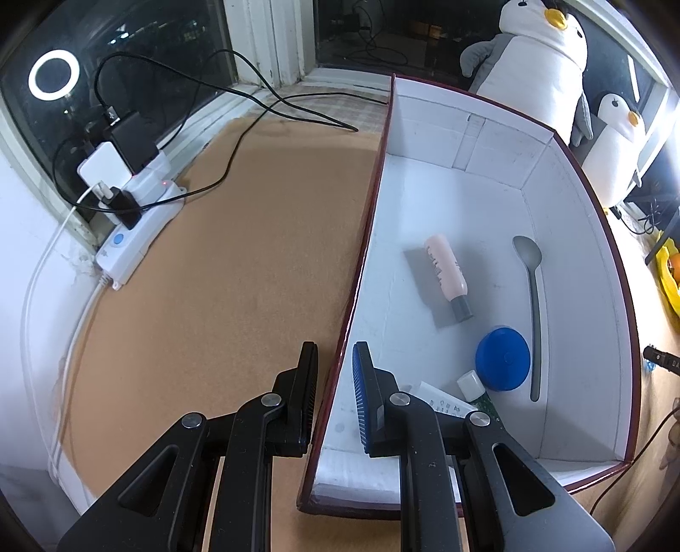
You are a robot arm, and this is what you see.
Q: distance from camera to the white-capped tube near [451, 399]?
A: About 14 centimeters.
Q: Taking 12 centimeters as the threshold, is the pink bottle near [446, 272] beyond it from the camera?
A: Yes.
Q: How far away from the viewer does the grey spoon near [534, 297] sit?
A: About 19 centimeters.
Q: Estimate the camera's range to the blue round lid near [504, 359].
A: About 16 centimeters.
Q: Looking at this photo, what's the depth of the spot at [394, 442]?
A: About 7 centimeters.
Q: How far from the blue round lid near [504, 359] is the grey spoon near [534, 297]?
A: About 8 centimeters.
